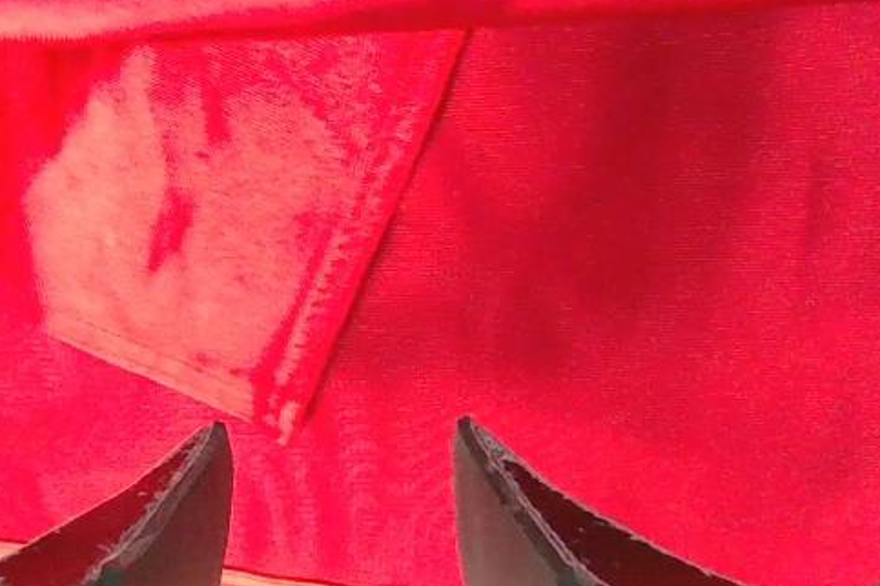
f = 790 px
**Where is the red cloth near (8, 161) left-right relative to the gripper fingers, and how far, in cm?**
Left: 8 centimetres

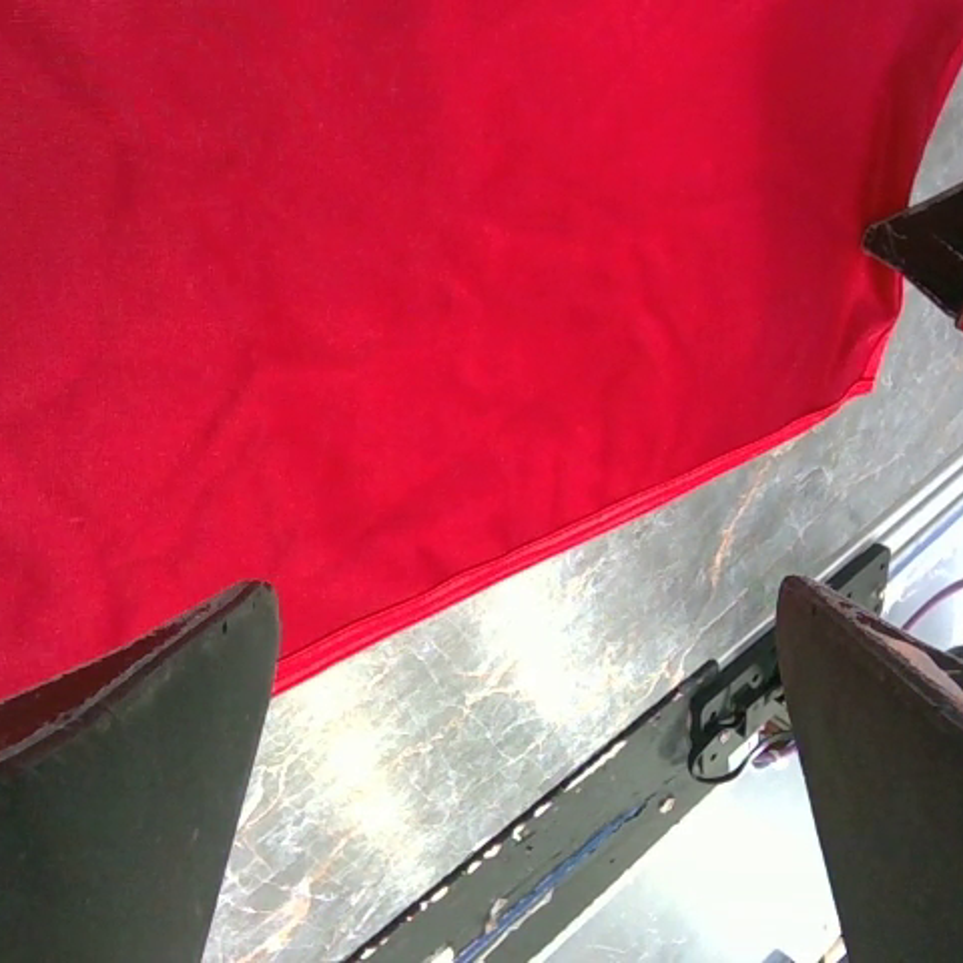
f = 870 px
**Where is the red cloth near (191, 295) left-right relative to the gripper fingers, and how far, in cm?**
Left: 9 centimetres

